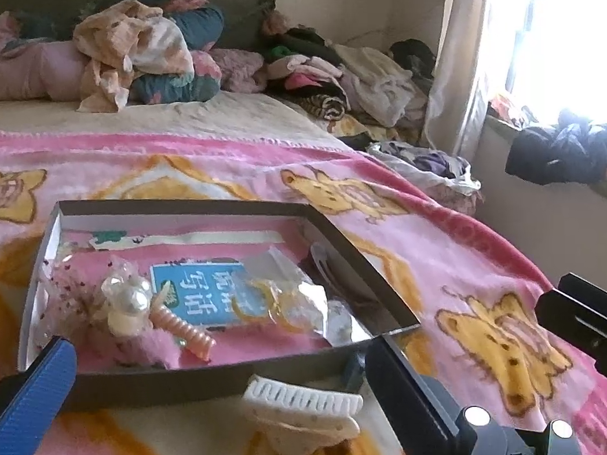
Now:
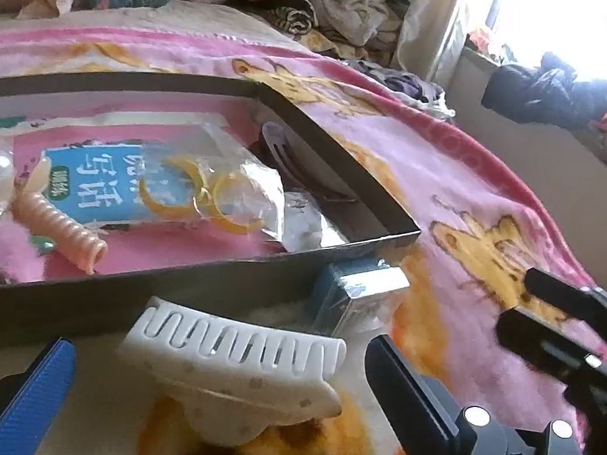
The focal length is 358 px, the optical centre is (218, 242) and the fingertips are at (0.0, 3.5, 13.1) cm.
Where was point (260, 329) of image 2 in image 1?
[315, 391]
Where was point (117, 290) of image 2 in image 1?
[233, 372]
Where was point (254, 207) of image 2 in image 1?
[308, 315]
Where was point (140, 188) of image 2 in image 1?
[232, 303]
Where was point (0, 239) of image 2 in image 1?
[158, 341]
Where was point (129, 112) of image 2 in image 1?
[208, 232]
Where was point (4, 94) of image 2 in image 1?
[107, 212]
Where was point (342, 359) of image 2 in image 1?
[360, 407]
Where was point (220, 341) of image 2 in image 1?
[294, 398]
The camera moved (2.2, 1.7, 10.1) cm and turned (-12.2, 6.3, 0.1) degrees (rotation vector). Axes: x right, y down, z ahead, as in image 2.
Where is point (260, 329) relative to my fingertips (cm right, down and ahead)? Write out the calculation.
Same point in image 1: (315, 391)
Lens distortion: too large to triangulate
Depth ~ 11.5 cm
Right of the camera = (x - centre x) * depth / focal length = (260 - 218) * 11.5 / 358 = 1.3 cm
Down from the camera = (y - centre y) * depth / focal length = (329 - 242) * 11.5 / 358 = 2.8 cm
Offset = (right, down, depth) - fingertips = (1.3, 2.8, 11.5) - (0.0, 3.5, 13.1) = (1.3, -0.7, -1.6) cm
Between the fingers? maybe
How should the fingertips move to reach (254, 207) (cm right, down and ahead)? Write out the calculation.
Same point in image 1: (308, 315)
Lens distortion: too large to triangulate
Depth ~ 19.6 cm
Right of the camera = (x - centre x) * depth / focal length = (254 - 218) * 19.6 / 358 = 2.0 cm
Down from the camera = (y - centre y) * depth / focal length = (207 - 242) * 19.6 / 358 = -1.9 cm
Offset = (right, down, depth) - fingertips = (2.0, -1.9, 19.6) - (0.0, 3.5, 13.1) = (2.0, -5.4, 6.5) cm
Between the fingers? no
